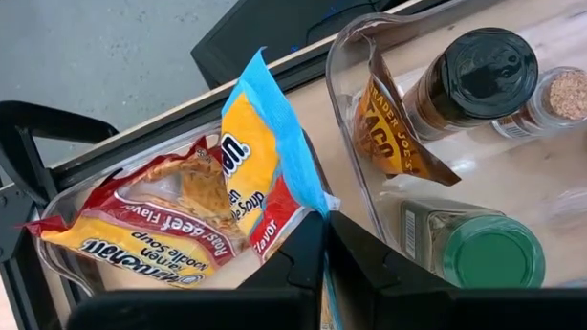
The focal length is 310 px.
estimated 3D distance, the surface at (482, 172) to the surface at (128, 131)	30.0 centimeters
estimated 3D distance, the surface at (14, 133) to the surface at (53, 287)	14.2 centimeters
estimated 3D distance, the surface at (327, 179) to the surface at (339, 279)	18.0 centimeters
